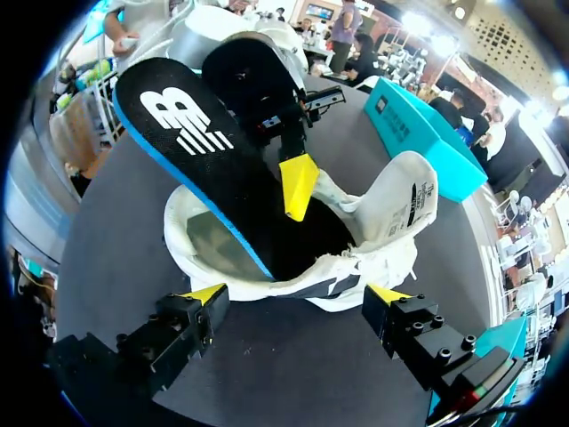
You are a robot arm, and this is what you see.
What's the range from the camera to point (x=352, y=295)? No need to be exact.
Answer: 0.18 meters
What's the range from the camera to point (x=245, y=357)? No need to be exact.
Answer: 0.15 meters
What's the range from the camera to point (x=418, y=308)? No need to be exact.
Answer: 0.06 meters
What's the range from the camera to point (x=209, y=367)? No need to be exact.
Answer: 0.14 meters
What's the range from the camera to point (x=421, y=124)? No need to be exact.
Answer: 0.30 meters
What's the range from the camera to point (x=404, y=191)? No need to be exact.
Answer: 0.12 meters
